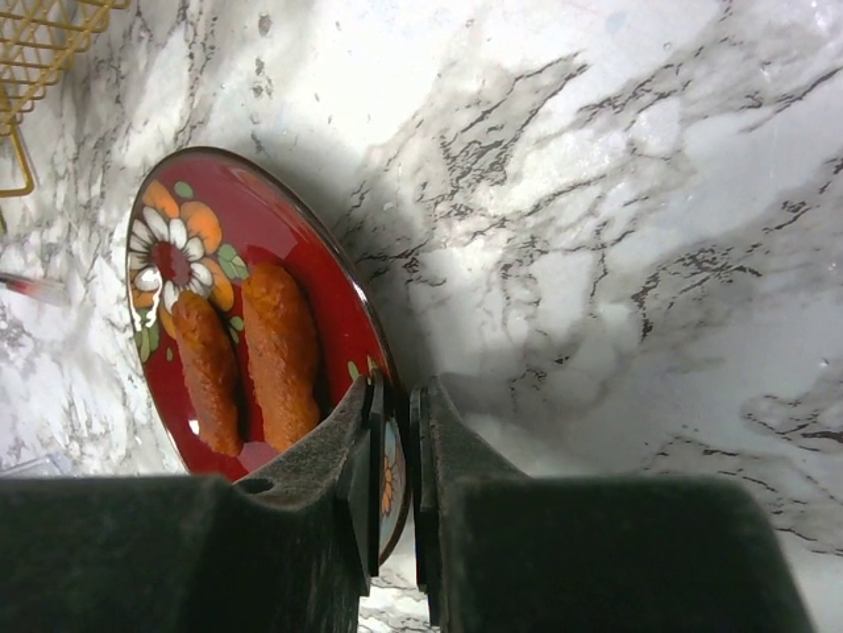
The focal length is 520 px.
Prompt: If this photo were mirrored left to right, would the part of the plate at <212, 216> end up on the left half?
Response: No.

Prompt: Was the camera aimed too far right to have the plate at <212, 216> centred?
Response: Yes.

